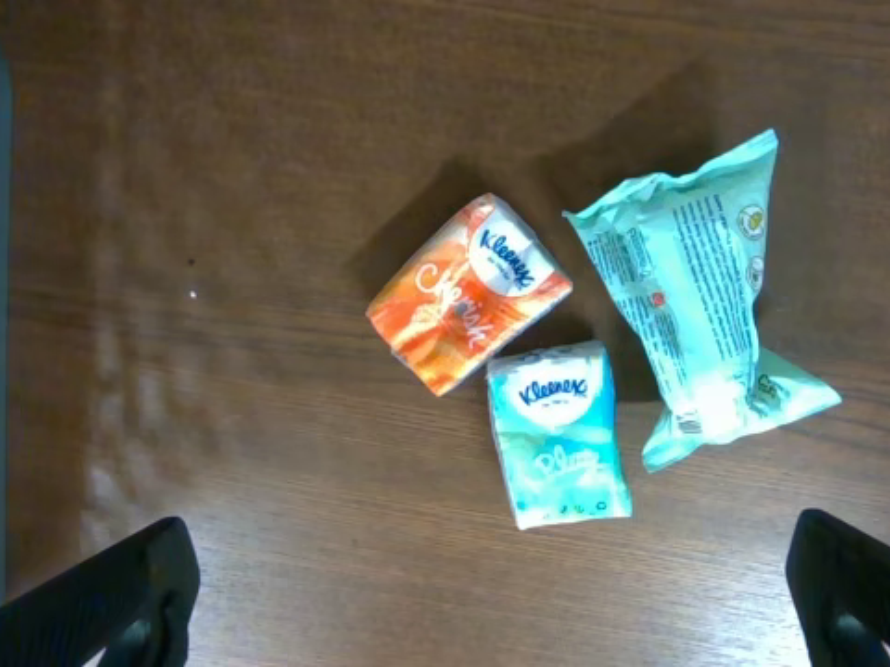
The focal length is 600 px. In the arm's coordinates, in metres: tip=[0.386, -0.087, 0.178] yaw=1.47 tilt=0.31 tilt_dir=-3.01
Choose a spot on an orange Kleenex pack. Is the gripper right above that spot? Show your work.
Orange Kleenex pack: at (481, 280)
Spot straight below the gripper: (524, 354)
Error right in the picture ~ -0.018 m
Error up in the picture ~ 0.031 m
Picture right, in the arm's axes = (cos(yaw), sin(yaw)) = (cos(1.47), sin(1.47)) = (0.101, 0.995)
Picture up, in the arm's axes = (-sin(yaw), cos(yaw)) = (-0.995, 0.101)
Move = error right * picture right + error up * picture up = -0.018 * (0.101, 0.995) + 0.031 * (-0.995, 0.101) = (-0.033, -0.015) m
New position = tip + move = (0.386, -0.087) + (-0.033, -0.015) = (0.353, -0.102) m
Distance to move = sqrt((-0.033)**2 + (-0.015)**2) = 0.036 m
Lined up (within 0.02 m)? 0.036 >= 0.02, so no
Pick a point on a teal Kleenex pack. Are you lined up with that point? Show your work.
Teal Kleenex pack: at (551, 386)
Spot straight below the gripper: (524, 354)
Error right in the picture ~ 0.011 m
Error up in the picture ~ -0.012 m
Picture right, in the arm's axes = (cos(yaw), sin(yaw)) = (cos(1.47), sin(1.47)) = (0.101, 0.995)
Picture up, in the arm's axes = (-sin(yaw), cos(yaw)) = (-0.995, 0.101)
Move = error right * picture right + error up * picture up = 0.011 * (0.101, 0.995) + (-0.012) * (-0.995, 0.101) = (0.013, 0.010) m
New position = tip + move = (0.386, -0.087) + (0.013, 0.010) = (0.399, -0.077) m
Distance to move = sqrt(0.013**2 + 0.010**2) = 0.016 m
Lined up (within 0.02 m)? 0.016 < 0.02, so yes
